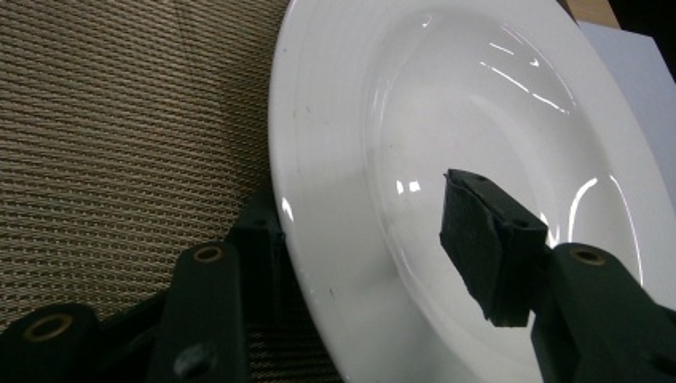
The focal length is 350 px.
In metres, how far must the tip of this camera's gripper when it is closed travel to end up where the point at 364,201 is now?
0.023

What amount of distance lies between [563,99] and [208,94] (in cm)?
16.8

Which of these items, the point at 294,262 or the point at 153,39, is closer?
the point at 294,262

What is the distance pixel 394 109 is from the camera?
0.407ft

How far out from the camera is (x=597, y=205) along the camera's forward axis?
17.0 centimetres

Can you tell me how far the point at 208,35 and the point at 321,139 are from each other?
0.207ft

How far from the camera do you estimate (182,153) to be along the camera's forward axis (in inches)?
3.95

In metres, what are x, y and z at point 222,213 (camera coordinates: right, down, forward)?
(-0.034, 0.006, 0.101)

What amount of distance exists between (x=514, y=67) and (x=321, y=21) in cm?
11.6

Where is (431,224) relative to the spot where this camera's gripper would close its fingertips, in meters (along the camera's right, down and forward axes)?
(0.023, 0.009, 0.009)

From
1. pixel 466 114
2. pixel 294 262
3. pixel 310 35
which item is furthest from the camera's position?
pixel 466 114

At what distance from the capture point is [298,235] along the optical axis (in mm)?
70

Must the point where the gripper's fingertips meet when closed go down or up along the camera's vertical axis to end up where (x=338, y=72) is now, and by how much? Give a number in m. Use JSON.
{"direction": "up", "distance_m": 0.035}

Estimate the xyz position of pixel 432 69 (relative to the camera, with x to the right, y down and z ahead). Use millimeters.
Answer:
(39, -50, 142)

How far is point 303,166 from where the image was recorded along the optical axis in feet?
0.258

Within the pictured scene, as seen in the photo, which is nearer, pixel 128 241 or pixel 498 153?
pixel 128 241

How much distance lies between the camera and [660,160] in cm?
29.9

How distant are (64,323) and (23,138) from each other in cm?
5.6

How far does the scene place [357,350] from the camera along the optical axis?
0.234 feet

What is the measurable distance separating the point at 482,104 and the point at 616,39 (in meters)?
0.283

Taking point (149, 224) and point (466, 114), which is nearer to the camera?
point (149, 224)

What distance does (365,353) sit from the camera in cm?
7.3

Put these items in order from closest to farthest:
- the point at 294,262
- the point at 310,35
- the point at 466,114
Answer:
1. the point at 294,262
2. the point at 310,35
3. the point at 466,114

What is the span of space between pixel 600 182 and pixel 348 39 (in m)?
0.151

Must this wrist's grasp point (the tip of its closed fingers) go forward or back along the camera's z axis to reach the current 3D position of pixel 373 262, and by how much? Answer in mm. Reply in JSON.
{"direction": "back", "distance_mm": 26}

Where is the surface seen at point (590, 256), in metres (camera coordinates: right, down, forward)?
(0.049, 0.012, 0.066)

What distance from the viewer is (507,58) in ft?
0.539
